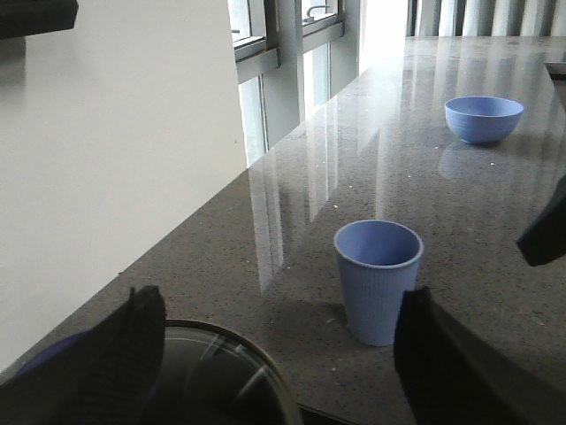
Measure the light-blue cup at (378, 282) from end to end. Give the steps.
Actual size ≈ 12.7 cm
Endpoints: (378, 220), (378, 345)
Size in pixels = 345 − 220 = 125 px
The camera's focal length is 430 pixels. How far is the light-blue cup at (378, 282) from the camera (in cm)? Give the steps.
Distance = focal length × actual size ÷ size in pixels = 430 × 12.7 ÷ 125 = 43.7 cm
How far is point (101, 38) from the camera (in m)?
0.499
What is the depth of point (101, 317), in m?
0.496
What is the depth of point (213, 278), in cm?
55.6
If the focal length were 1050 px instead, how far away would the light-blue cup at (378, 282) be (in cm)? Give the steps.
Distance = focal length × actual size ÷ size in pixels = 1050 × 12.7 ÷ 125 = 106.7 cm
